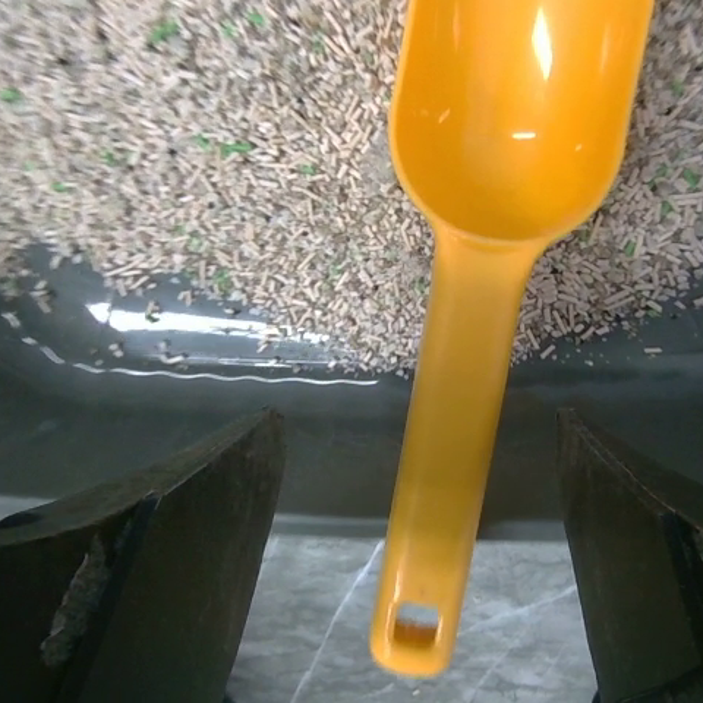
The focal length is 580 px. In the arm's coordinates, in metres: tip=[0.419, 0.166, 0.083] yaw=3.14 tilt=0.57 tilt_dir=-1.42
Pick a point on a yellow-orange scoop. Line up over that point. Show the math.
Yellow-orange scoop: pixel (516, 95)
Spot straight below the gripper: (416, 419)
Gap right in the image: about 0.023 m
Gap up in the image: about 0.079 m
Image right, in the arm's axes = (cos(yaw), sin(yaw)) = (cos(3.14), sin(3.14)) = (-1.000, 0.002)
Image up, in the arm's axes = (-sin(yaw), cos(yaw)) = (-0.002, -1.000)
Move = gap right * image right + gap up * image up = 0.023 * (-1.000, 0.002) + 0.079 * (-0.002, -1.000) = (-0.023, -0.079) m
Target = tip + move = (0.419, 0.166) + (-0.023, -0.079) = (0.396, 0.087) m
Distance to move = sqrt((-0.023)^2 + (-0.079)^2) = 0.082 m
Lined up before moving (within 0.02 m)? 0.082 >= 0.02, so no
